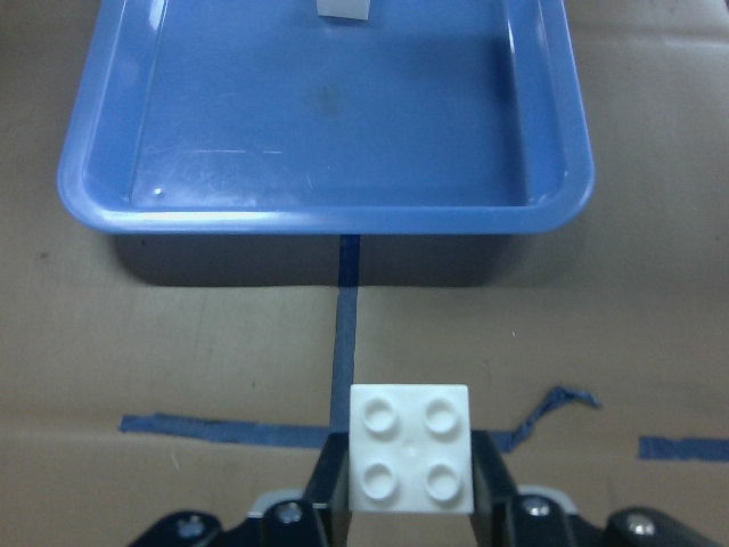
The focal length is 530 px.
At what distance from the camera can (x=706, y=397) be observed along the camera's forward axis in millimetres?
244

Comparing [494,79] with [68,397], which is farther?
[494,79]

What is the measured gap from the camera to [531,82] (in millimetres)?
298

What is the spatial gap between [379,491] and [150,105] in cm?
27.3

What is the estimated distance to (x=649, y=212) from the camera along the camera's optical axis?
281 mm

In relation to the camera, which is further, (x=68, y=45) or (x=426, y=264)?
(x=68, y=45)

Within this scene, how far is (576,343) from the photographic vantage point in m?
0.254

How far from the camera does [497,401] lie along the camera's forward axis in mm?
245

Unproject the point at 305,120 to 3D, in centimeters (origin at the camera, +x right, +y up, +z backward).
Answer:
(-3.8, 8.7, -30.7)

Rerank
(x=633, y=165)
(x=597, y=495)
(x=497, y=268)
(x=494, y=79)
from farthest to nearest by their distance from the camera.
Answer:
(x=494, y=79)
(x=633, y=165)
(x=497, y=268)
(x=597, y=495)

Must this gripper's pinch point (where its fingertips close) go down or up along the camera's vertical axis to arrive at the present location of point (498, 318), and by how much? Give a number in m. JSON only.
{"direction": "up", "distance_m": 0.036}

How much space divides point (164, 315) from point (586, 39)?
300mm

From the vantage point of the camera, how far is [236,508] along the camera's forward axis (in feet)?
0.752

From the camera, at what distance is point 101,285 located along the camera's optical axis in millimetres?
270

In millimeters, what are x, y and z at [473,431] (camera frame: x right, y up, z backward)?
(28, -45, -147)

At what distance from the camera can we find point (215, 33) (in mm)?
334

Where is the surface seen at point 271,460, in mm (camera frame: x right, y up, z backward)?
(-45, -86, -237)

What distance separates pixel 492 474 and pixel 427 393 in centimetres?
2.5

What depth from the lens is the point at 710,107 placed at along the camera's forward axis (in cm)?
30.9

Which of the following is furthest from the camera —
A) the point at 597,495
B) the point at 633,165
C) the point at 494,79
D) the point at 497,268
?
the point at 494,79

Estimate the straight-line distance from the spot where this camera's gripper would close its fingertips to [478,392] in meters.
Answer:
0.095

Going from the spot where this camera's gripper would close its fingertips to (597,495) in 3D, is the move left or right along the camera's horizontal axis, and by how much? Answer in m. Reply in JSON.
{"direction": "right", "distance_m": 0.088}

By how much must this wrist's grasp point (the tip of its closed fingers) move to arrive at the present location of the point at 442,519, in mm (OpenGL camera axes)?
(20, -47, -67)

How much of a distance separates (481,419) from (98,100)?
25.5cm

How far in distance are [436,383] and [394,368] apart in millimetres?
21

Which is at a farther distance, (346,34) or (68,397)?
(346,34)

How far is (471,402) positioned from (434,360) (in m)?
0.025
